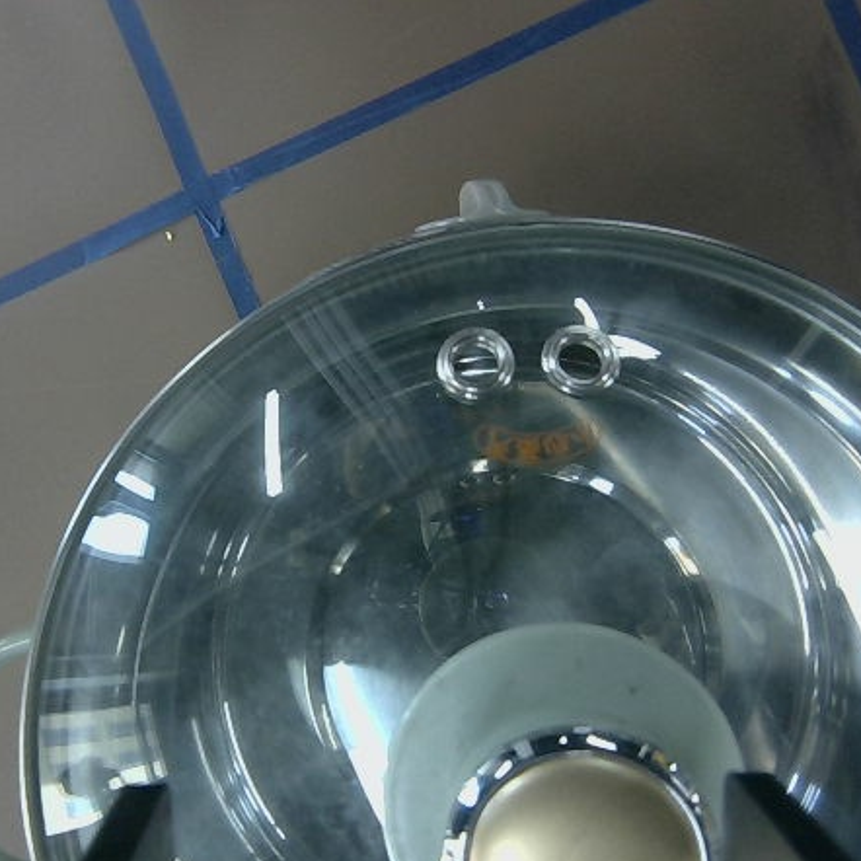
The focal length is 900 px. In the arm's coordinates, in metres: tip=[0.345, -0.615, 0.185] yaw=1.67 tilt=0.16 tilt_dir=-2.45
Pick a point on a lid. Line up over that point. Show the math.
Lid: at (729, 524)
Where the gripper would land: (441, 797)
Offset right in the picture ≈ 0.083 m
Offset up in the picture ≈ 0.044 m
Picture right, in the arm's axes = (cos(yaw), sin(yaw)) = (cos(1.67), sin(1.67)) = (-0.099, 0.995)
Picture up, in the arm's axes = (-sin(yaw), cos(yaw)) = (-0.995, -0.099)
Move = offset right × picture right + offset up × picture up = 0.083 × (-0.099, 0.995) + 0.044 × (-0.995, -0.099) = (-0.052, 0.078) m
Target = tip + move = (0.345, -0.615) + (-0.052, 0.078) = (0.293, -0.537) m
Length of the move = √((-0.052)² + 0.078²) = 0.094 m
Lined up to begin with (within 0.02 m)? 0.094 ≥ 0.02, so no
